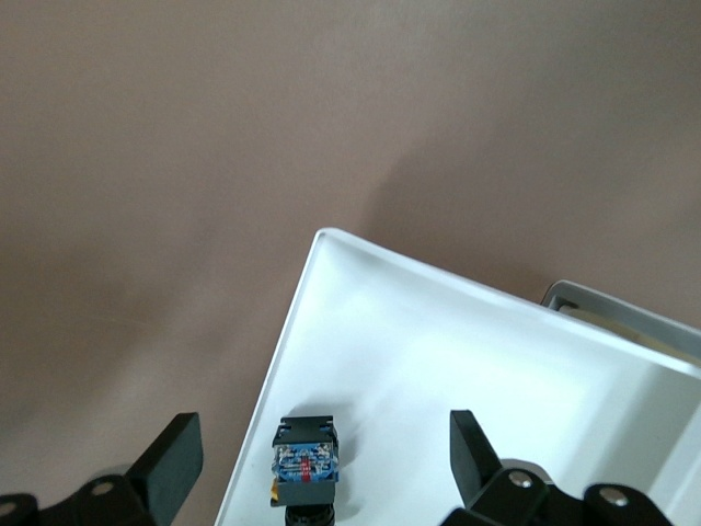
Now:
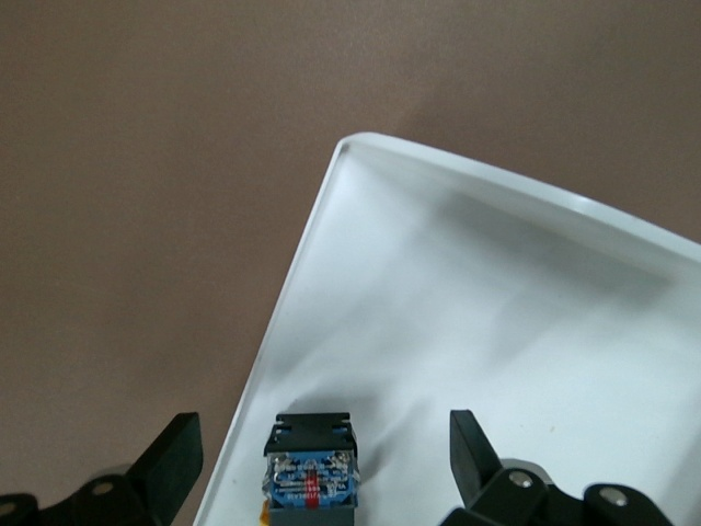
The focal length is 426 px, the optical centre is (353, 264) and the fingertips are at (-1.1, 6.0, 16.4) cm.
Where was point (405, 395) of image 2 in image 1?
[373, 402]
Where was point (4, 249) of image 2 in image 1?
[71, 293]
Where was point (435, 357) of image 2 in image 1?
[393, 375]
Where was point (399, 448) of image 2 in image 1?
[369, 440]
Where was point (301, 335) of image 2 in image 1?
[297, 363]
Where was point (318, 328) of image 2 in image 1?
[309, 358]
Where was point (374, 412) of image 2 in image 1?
[351, 414]
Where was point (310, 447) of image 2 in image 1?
[304, 441]
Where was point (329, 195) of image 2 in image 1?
[313, 264]
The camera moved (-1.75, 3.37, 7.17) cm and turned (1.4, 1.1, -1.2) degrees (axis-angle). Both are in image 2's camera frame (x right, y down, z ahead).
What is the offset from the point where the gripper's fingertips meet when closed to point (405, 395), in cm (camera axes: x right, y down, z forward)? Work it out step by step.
Match in image 1: (373, 402)
Lens distortion: small
With the camera's turn undone = (373, 402) rotated by (-1.4, -1.1, 1.2) degrees = (362, 414)
Parallax in x = 362 - 405 = -43 px
Pixels from centre = 362 - 353 = 9 px
Depth = (focal length * move right - pixels from centre * move ahead) / parallax = (426 * (-1.75) - 9 * 7.17) / (-43) = (-745.5 - 64.53) / (-43) = -810.03 / (-43) = 18.8 cm
Right of the camera = (x - centre x) * depth / focal length = (405 - 353) * 18.8 / 426 = 2.3 cm
Down from the camera = (y - centre y) * depth / focal length = (395 - 264) * 18.8 / 426 = 5.8 cm
Offset = (right, down, depth) - fingertips = (2.3, 5.8, 18.8) - (-1.1, 6.0, 16.4) = (3.4, -0.2, 2.4) cm
Would closing now pinch that exact spot? no
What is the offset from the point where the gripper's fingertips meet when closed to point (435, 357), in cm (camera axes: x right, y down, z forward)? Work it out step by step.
Match in image 1: (393, 375)
Lens distortion: small
With the camera's turn undone = (393, 375) rotated by (-1.4, -1.1, 1.2) degrees = (383, 387)
Parallax in x = 383 - 435 = -52 px
Pixels from centre = 383 - 353 = 30 px
Depth = (focal length * move right - pixels from centre * move ahead) / parallax = (426 * (-1.75) - 30 * 7.17) / (-52) = (-745.5 - 215.1) / (-52) = -960.6 / (-52) = 18.5 cm
Right of the camera = (x - centre x) * depth / focal length = (435 - 353) * 18.5 / 426 = 3.6 cm
Down from the camera = (y - centre y) * depth / focal length = (357 - 264) * 18.5 / 426 = 4.0 cm
Offset = (right, down, depth) - fingertips = (3.6, 4.0, 18.5) - (-1.1, 6.0, 16.4) = (4.7, -2.0, 2.1) cm
Would closing now pinch that exact spot? no
